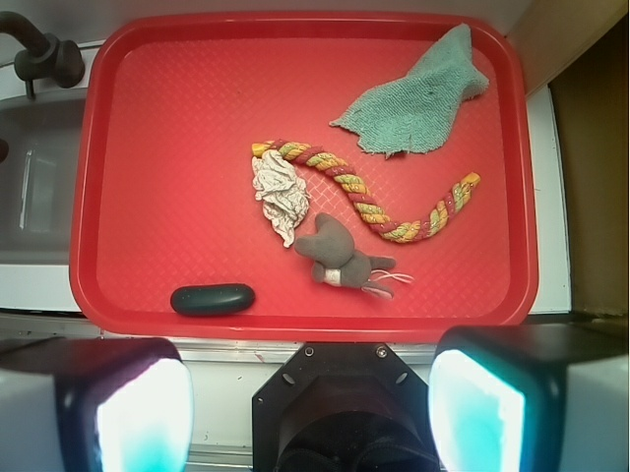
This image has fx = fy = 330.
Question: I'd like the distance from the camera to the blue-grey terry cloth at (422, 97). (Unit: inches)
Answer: I'd estimate 10.9 inches.

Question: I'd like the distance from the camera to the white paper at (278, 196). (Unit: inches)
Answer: I'd estimate 10.1 inches.

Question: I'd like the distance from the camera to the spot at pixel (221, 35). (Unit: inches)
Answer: I'd estimate 11.8 inches.

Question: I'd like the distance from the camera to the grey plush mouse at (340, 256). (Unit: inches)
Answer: I'd estimate 9.6 inches.

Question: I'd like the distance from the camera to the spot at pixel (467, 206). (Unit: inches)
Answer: I'd estimate 11.1 inches.

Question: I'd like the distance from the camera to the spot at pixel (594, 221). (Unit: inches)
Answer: I'd estimate 10.0 inches.

